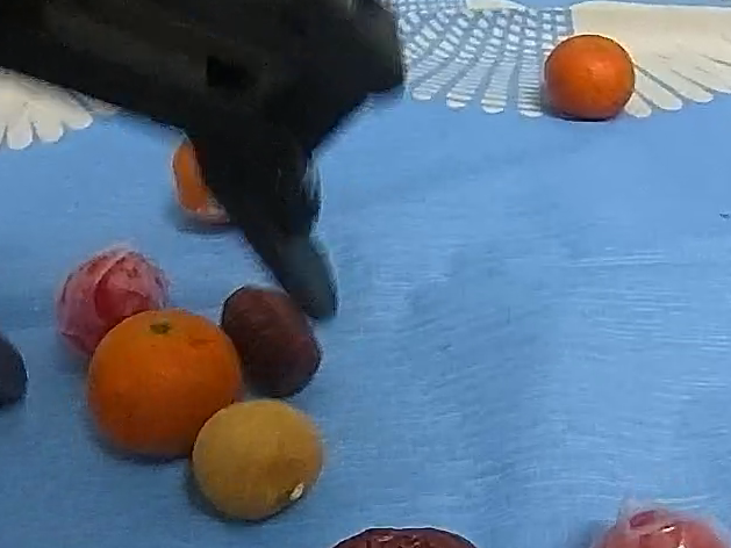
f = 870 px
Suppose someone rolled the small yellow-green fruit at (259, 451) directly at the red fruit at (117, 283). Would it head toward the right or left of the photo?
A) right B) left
B

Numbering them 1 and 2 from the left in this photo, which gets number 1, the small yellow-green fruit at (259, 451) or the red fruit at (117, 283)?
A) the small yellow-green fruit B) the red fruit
B

